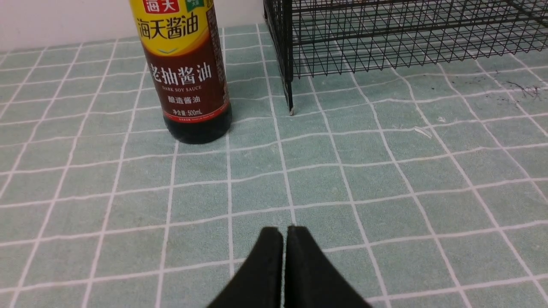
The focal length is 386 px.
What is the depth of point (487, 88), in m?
0.403
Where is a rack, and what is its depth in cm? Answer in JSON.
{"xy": [385, 34], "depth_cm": 49.8}
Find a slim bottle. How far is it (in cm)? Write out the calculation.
Position in the image: (189, 72)
Endpoints: (151, 74), (223, 61)
Size in the image = √((223 − 151)² + (74 − 61)²) = 73 px
Actual size ≈ 5.8 cm
Depth = focal length × actual size / size in the image = 386 × 5.8 / 73 = 30.7 cm
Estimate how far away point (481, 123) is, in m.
0.358
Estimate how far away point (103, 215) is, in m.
0.291
